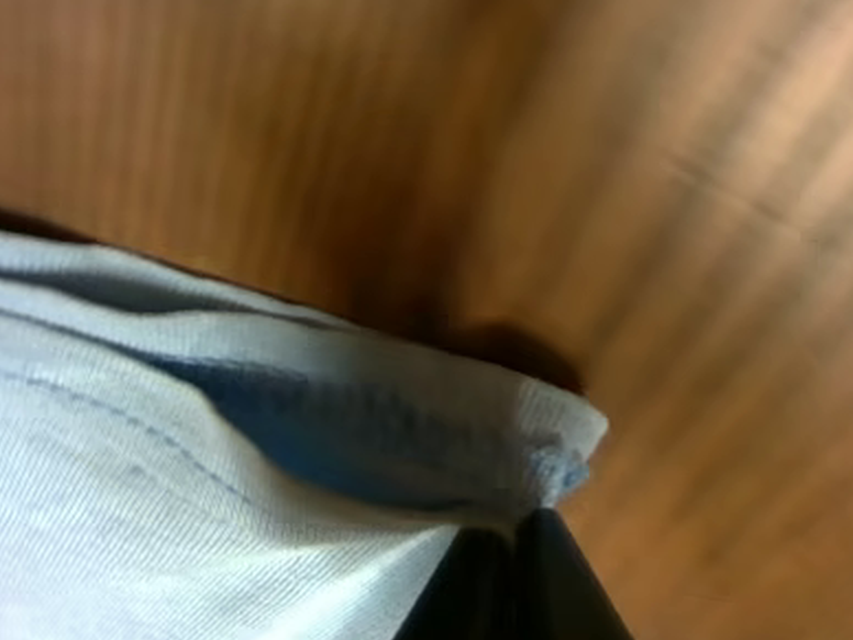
Q: Distance and direction, both horizontal and vertical, from the gripper's aim to the cloth near (154, 471) (inches)? Format: JSON Count left and down as positive.
A: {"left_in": 2, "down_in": 0}
Q: Report the depth value at the cloth near (154, 471). Use inches. Format: JSON
A: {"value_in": 4}
